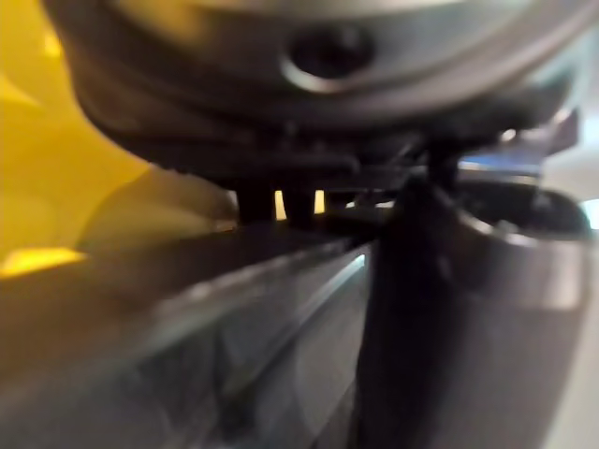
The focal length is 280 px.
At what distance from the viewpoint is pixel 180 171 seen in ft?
0.209

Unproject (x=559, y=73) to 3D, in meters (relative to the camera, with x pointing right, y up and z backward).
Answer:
(0.039, 0.028, -0.046)

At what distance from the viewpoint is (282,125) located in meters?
0.052

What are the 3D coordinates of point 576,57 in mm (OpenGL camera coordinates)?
(41, 30, -44)

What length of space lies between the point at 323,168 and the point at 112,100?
0.131 ft

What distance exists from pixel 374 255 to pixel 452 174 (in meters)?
0.025

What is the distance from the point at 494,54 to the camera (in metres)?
0.043

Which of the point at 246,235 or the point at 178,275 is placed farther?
the point at 246,235

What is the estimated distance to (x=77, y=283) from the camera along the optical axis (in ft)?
0.133

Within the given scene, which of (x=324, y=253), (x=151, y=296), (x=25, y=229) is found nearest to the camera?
(x=151, y=296)

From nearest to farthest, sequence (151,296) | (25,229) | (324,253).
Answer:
(151,296), (324,253), (25,229)

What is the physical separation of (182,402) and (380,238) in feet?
0.257

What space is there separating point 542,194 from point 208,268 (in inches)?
2.58

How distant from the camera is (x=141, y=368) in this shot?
8.0cm

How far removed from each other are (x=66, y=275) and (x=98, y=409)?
4.5cm

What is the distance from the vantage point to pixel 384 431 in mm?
73

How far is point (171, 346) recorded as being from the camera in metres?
0.087

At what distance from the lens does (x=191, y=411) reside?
0.090 m

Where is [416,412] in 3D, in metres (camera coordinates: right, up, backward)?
(0.021, -0.036, -0.063)

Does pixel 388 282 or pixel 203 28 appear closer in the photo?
pixel 203 28

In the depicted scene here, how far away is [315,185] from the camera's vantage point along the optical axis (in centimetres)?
6.9

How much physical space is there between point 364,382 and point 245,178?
6.1 cm

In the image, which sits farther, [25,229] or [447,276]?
[25,229]
